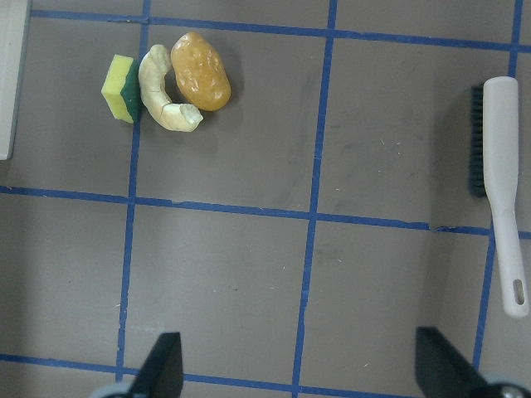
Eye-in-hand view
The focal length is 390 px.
Q: To find the yellow-green sponge in a copy of this photo rotated 180 degrees, should you look on the left or right?
A: Right.
Q: Gripper shoves the yellow-green sponge sideways, camera view: which way does it go, left or right?
A: Left.
